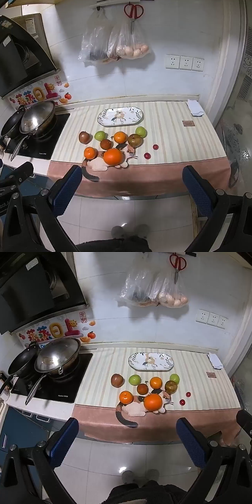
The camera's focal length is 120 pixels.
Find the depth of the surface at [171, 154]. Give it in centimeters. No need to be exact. 54
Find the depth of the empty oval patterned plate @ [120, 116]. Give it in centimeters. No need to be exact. 75
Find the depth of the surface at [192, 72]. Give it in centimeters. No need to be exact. 65
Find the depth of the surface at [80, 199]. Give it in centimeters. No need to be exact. 109
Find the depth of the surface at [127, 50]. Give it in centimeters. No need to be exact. 52
